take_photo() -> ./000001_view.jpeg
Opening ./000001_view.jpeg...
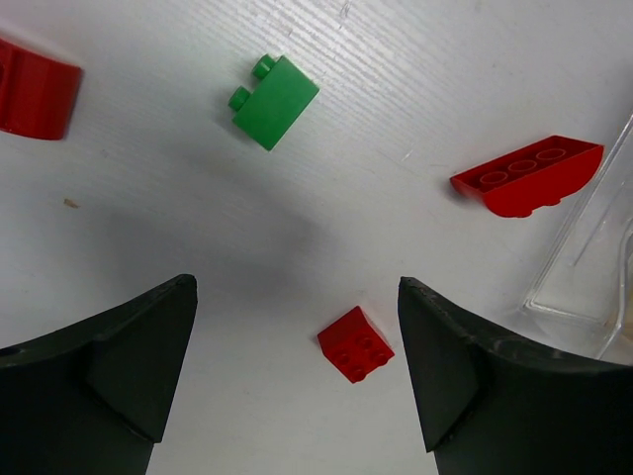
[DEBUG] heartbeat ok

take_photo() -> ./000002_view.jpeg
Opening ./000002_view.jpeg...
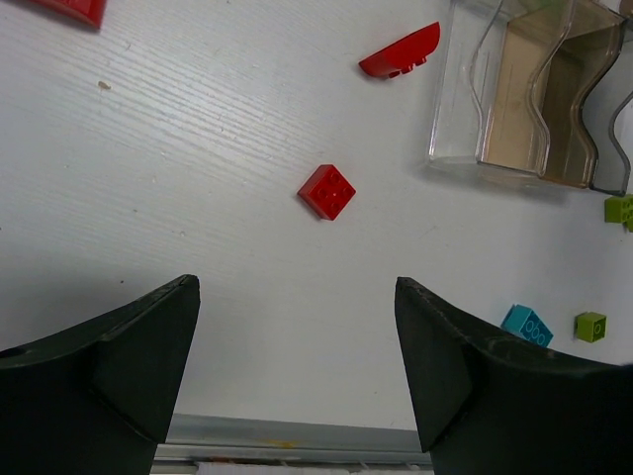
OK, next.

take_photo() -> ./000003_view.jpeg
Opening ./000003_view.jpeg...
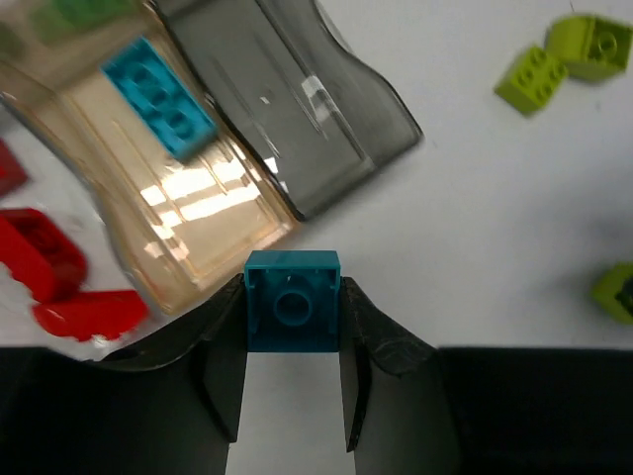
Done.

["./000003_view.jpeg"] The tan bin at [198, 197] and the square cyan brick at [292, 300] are 14 centimetres apart.
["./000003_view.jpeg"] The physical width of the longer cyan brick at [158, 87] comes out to 3 centimetres.
